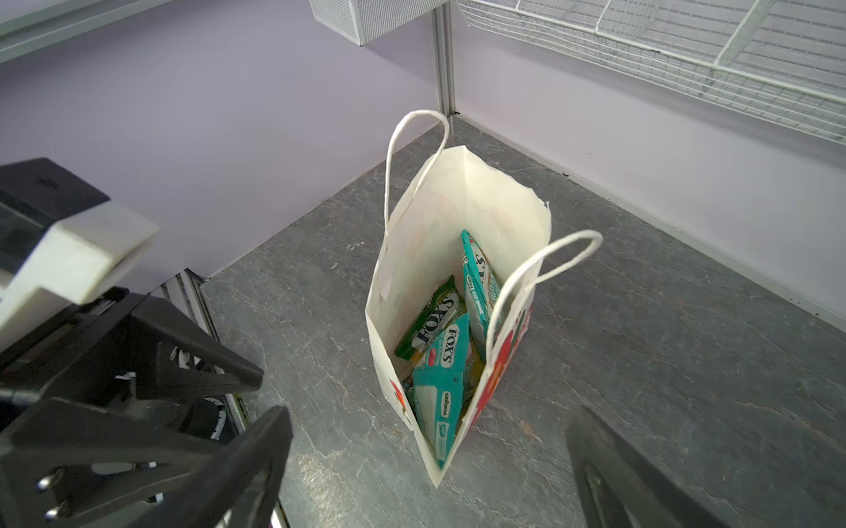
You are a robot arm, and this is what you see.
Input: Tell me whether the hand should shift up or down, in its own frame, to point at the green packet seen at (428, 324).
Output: down
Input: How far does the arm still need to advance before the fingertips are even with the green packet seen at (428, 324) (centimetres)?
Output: 26.8
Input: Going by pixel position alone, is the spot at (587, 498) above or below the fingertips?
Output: below
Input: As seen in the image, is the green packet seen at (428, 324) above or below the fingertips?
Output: above
